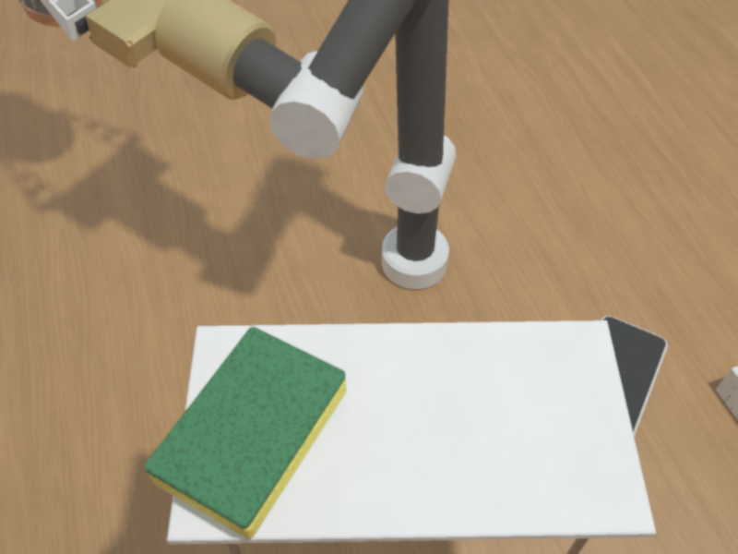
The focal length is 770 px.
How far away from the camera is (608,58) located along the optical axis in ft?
3.733

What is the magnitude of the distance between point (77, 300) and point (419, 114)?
45.6 centimetres

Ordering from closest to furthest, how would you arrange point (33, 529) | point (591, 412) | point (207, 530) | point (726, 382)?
point (207, 530), point (591, 412), point (33, 529), point (726, 382)

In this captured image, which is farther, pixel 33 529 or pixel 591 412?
pixel 33 529

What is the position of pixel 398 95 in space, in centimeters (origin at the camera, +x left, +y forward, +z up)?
(-2.7, 69.9, 16.4)

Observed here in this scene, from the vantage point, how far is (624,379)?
0.813m

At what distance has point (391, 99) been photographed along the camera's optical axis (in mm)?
1087

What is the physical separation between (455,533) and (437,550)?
31.2cm

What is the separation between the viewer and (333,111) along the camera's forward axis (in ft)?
1.939

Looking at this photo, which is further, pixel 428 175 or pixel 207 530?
pixel 428 175

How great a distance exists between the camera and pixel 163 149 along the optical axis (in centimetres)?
103.1

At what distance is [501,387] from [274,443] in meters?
0.145

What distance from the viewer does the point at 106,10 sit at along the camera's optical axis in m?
0.635

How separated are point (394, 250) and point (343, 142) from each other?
224 millimetres

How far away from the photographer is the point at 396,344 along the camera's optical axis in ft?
1.636

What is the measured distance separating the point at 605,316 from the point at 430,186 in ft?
0.869

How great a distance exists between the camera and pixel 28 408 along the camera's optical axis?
0.806 m

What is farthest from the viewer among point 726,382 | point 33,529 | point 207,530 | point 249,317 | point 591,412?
point 249,317

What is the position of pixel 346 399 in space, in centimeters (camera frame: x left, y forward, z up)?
(1.4, 47.6, -7.5)

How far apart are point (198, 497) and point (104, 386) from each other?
447 millimetres

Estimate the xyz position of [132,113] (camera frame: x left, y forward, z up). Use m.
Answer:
(0.328, 1.073, 0.227)

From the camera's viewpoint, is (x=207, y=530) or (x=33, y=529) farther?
(x=33, y=529)

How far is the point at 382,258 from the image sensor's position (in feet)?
2.943
